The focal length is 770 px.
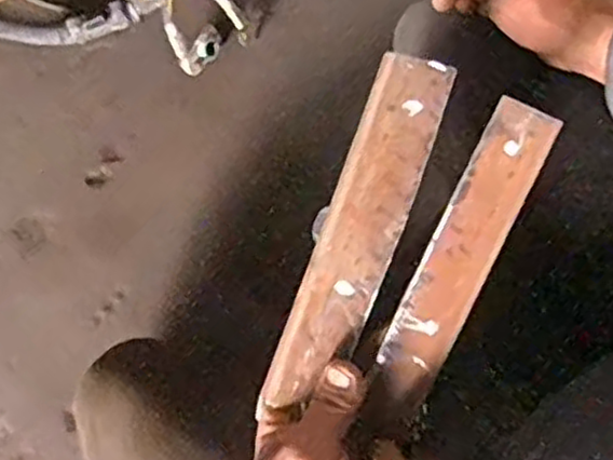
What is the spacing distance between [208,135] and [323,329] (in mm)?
445

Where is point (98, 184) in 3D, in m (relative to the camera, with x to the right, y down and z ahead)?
(-0.222, -0.049, 0.823)

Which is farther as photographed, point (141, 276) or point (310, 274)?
point (141, 276)

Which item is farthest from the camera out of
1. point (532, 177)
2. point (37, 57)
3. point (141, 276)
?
point (37, 57)

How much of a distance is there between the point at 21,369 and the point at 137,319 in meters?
0.125

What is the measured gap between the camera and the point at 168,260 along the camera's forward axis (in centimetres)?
78.8

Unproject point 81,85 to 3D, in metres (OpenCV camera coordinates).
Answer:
(-0.253, -0.162, 0.866)

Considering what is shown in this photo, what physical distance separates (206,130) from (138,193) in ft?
0.336

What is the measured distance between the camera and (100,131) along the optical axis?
2.785 feet

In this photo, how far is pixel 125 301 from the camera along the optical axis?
2.546 feet

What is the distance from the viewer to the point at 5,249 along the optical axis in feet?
2.631

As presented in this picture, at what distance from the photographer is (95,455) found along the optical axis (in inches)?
25.16

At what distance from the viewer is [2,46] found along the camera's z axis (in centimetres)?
85.7

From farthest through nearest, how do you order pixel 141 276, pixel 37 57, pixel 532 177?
pixel 37 57, pixel 141 276, pixel 532 177

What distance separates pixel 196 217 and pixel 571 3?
440 millimetres

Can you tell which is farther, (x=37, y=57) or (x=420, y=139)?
(x=37, y=57)

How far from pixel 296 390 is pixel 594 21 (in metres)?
0.295

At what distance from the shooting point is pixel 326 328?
44.4cm

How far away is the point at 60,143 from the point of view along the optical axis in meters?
0.838

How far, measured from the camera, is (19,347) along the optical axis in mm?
772

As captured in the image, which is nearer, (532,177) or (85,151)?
(532,177)

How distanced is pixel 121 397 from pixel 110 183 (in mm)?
283

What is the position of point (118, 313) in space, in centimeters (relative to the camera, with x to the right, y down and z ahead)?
(-18.9, 8.4, 77.3)
